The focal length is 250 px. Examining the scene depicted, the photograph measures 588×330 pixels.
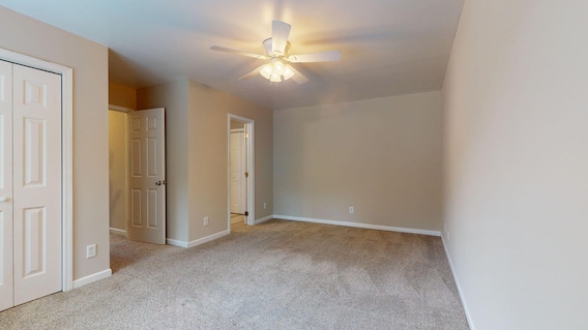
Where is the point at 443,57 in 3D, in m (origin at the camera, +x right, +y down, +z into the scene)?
(1.68, -1.21, 2.81)

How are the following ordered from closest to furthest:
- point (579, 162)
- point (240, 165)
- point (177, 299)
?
point (579, 162) < point (177, 299) < point (240, 165)

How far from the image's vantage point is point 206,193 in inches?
150

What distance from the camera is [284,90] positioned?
13.2 ft

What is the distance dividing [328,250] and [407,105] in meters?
2.76

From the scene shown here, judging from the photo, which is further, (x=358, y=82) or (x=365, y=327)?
(x=358, y=82)

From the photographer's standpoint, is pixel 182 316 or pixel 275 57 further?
pixel 275 57

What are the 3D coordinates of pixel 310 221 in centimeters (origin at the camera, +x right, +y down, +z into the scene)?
(33, 116, 512)

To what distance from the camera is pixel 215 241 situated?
3811mm

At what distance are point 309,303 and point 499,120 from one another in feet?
6.08

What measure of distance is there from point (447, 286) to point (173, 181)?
3568mm

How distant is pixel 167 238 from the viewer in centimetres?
370

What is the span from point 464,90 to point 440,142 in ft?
7.45

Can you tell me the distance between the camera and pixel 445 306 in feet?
6.59

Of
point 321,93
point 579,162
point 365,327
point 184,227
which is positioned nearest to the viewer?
point 579,162

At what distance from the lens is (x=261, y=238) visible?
13.1ft

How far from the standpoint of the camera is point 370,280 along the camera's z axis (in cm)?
250

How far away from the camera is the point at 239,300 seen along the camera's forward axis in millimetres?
2143

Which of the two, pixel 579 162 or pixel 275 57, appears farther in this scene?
pixel 275 57

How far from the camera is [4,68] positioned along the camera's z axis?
202cm

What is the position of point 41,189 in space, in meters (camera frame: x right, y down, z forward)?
(-2.18, 0.22, 2.21)

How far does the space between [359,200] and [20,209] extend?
434cm

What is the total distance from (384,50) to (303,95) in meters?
1.84
